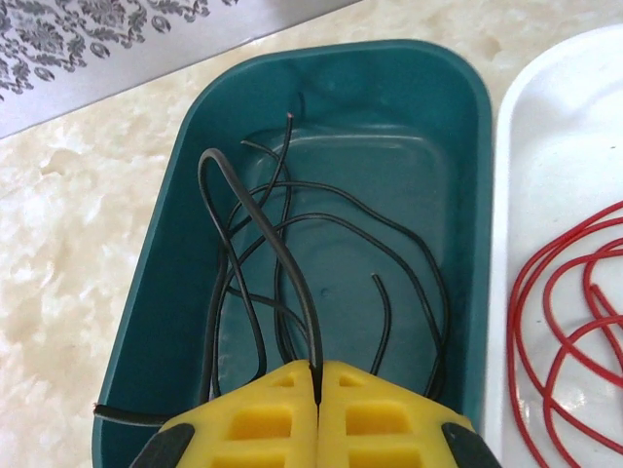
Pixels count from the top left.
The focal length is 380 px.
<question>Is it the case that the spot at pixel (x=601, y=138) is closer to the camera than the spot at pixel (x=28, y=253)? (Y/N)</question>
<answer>Y</answer>
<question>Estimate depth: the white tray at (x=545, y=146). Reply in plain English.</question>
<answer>The white tray at (x=545, y=146) sits 8 in from the camera.</answer>
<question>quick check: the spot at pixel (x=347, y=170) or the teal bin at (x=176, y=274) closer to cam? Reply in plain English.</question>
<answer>Between the teal bin at (x=176, y=274) and the spot at pixel (x=347, y=170), the nearer to the camera turns out to be the teal bin at (x=176, y=274).</answer>
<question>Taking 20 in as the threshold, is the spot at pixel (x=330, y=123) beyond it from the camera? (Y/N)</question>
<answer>N</answer>
